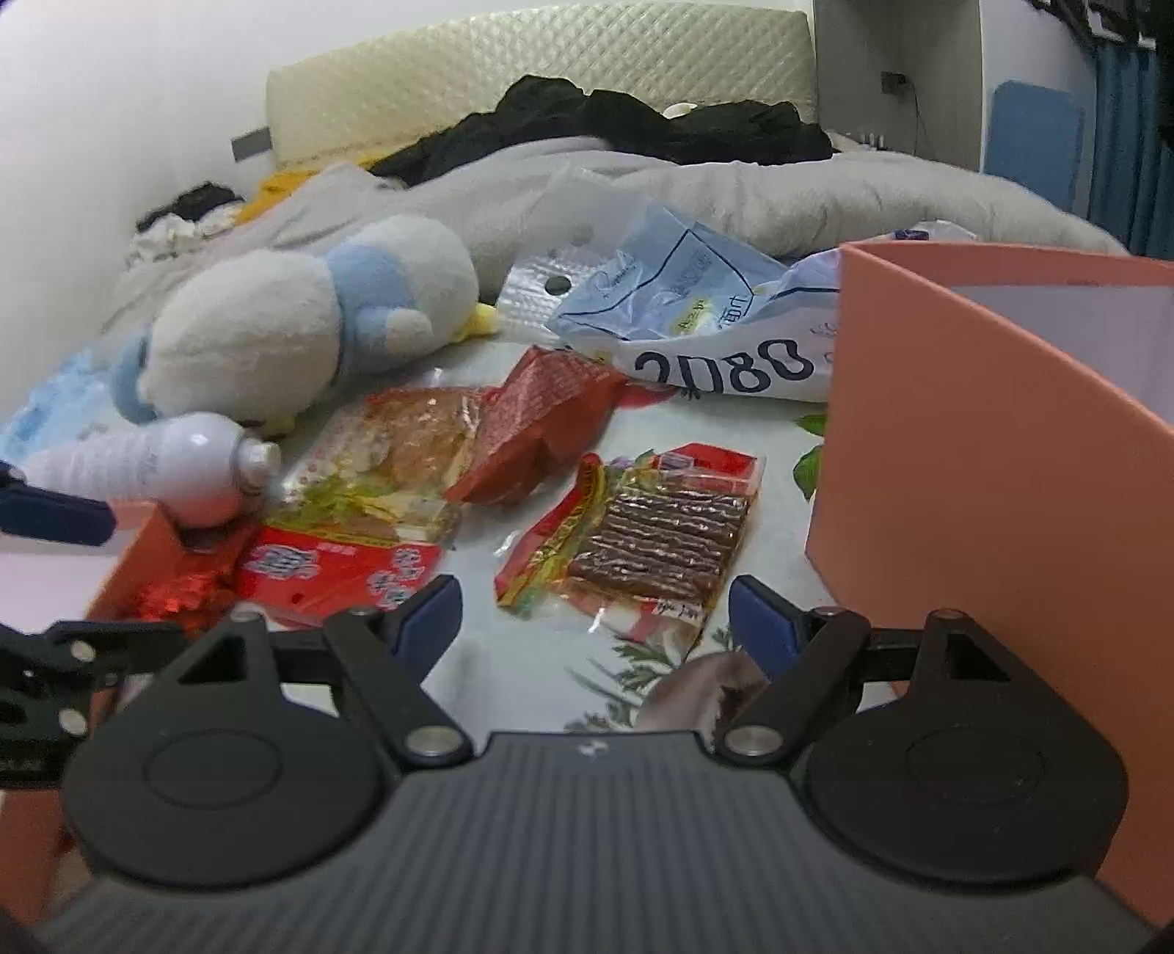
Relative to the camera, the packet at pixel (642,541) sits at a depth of 220 mm.
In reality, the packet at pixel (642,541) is 81 mm wide.
